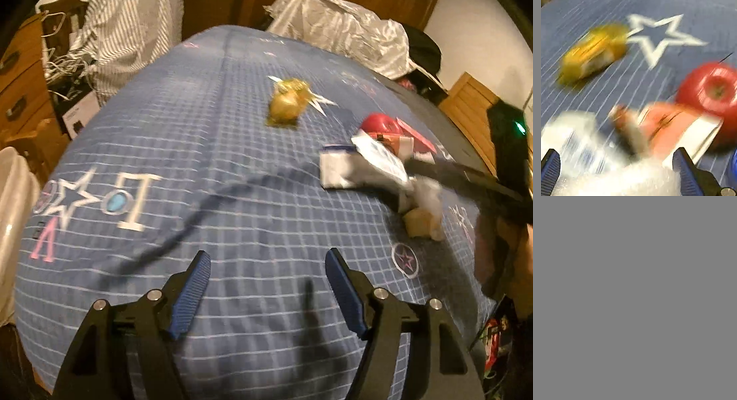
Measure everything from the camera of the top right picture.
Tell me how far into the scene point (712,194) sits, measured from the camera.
7.8 centimetres.
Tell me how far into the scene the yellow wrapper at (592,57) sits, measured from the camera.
25.3 centimetres.
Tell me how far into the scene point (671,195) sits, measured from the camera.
10.4 centimetres.
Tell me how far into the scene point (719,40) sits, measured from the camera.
29.7 centimetres.
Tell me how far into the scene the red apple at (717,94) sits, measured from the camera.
17.3 centimetres.
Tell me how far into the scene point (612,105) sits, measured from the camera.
22.8 centimetres.
